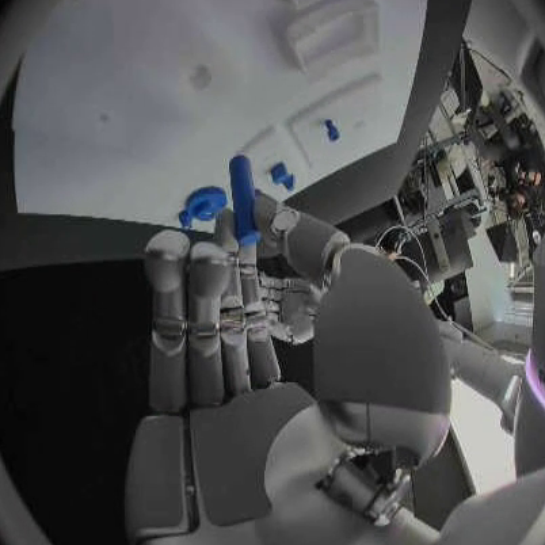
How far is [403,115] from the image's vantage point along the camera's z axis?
0.187 m

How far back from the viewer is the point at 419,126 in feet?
0.703

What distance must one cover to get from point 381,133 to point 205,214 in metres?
0.290

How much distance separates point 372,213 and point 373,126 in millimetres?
1207

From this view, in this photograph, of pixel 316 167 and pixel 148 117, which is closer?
pixel 148 117

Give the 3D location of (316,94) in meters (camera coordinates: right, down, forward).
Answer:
(0.042, -0.143, 0.146)

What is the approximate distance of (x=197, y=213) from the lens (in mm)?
250

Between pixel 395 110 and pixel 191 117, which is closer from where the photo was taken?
pixel 191 117

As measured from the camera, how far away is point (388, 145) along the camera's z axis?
260 millimetres

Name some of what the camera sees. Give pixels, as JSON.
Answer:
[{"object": "blue peg", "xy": [243, 197]}]

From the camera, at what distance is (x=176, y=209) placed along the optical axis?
0.245 meters

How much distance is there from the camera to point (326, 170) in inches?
11.54

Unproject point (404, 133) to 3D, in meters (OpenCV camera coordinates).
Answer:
(0.225, -0.197, 0.230)

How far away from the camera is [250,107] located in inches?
5.75

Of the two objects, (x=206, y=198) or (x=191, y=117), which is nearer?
(x=191, y=117)

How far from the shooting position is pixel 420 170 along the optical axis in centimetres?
90.4

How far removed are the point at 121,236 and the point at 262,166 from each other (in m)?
0.246

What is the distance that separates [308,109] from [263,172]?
10.3 centimetres
